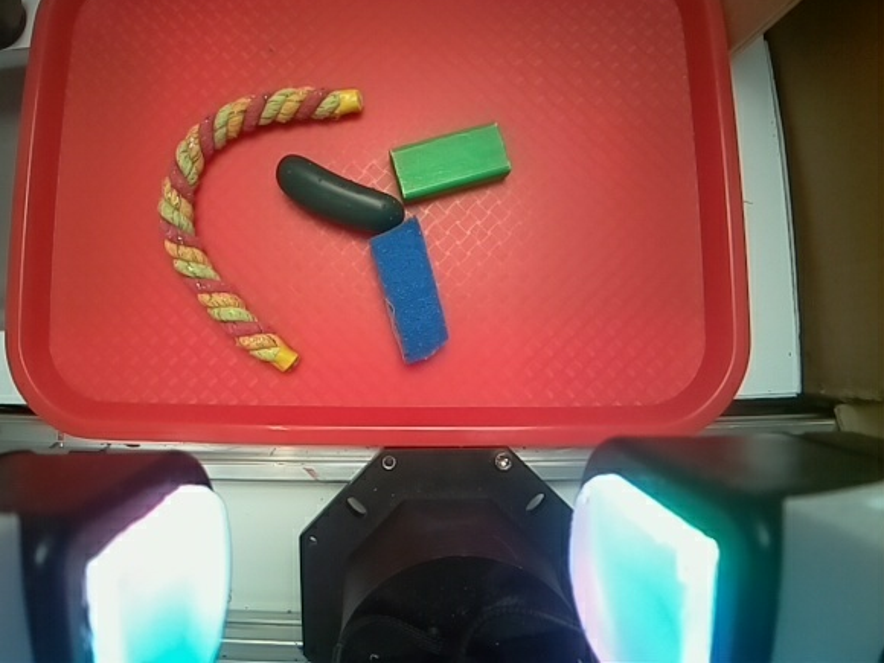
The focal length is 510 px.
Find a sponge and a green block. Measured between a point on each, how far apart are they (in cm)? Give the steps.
Sponge: pixel (410, 288), depth ≈ 25.9 cm
Green block: pixel (448, 160), depth ≈ 26.8 cm
Offset in the image plane ≈ 7.2 cm
Depth offset = 26.8 − 25.9 = 0.9 cm
Total distance = √(offset in the image plane² + depth offset²) = √(7.2² + 0.9²) = 7.3 cm
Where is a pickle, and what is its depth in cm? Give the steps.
Position in the image: (336, 192)
Edge pixels: (276, 173), (398, 225)
Span in pixels = √((398 − 276)² + (225 − 173)²) = 133 px
Physical span ≈ 7.0 cm
Distance from the camera = focal length × physical span ÷ span in pixels = 510 × 7.0 ÷ 133 = 26.8 cm
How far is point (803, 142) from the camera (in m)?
0.274
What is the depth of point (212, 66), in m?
0.291
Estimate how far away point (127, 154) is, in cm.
29.0
